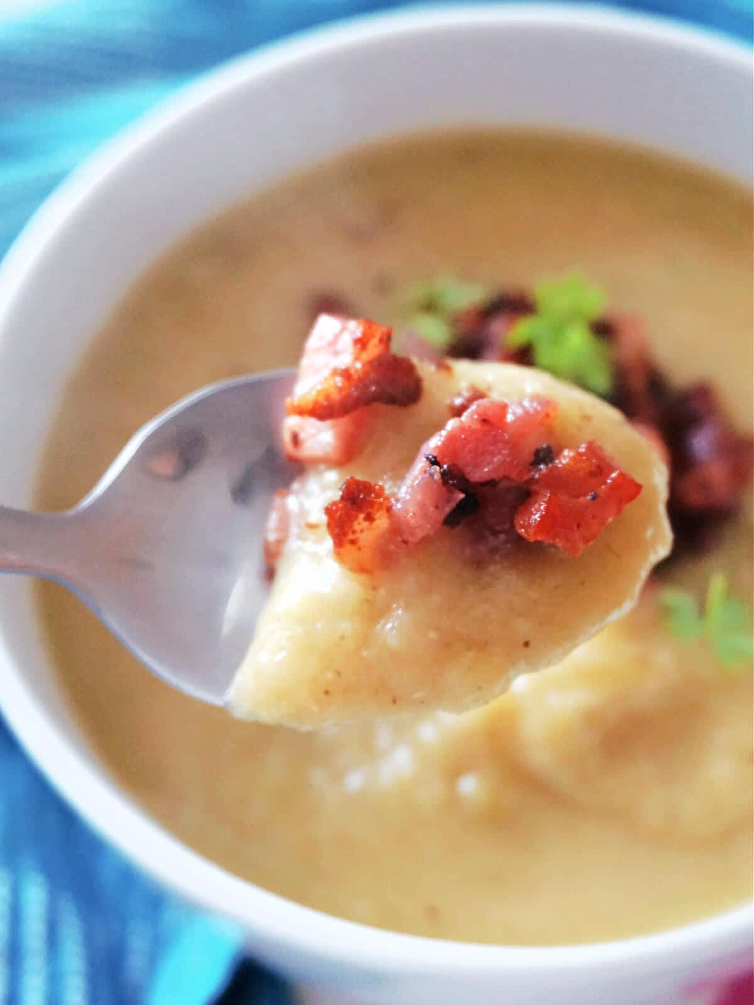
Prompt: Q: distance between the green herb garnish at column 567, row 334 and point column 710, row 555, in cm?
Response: 2.9 cm.

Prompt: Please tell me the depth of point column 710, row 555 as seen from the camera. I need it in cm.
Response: 18.1 cm.

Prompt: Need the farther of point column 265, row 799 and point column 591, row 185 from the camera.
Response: Point column 591, row 185.

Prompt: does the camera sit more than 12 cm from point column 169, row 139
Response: Yes.

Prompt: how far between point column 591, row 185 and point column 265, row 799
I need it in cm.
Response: 8.3 cm.

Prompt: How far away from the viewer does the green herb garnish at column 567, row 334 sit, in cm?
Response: 18.8 cm.

